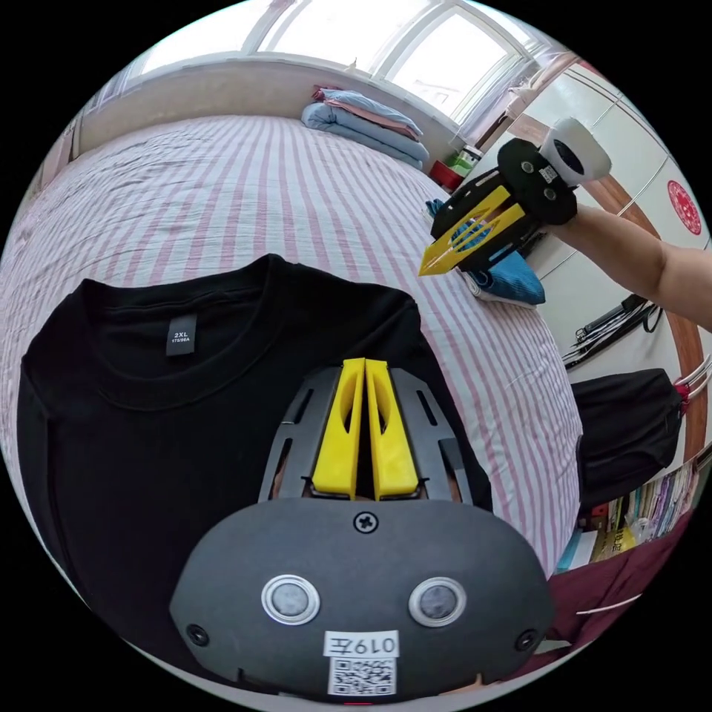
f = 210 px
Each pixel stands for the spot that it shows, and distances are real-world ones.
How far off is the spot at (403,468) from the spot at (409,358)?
181 millimeters
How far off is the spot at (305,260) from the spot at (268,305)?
107 millimeters
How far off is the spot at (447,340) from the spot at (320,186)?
406 millimeters
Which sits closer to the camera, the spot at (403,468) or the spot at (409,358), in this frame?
the spot at (403,468)
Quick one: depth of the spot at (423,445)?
73 millimeters
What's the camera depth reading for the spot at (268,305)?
179 millimeters
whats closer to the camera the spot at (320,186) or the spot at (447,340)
the spot at (447,340)
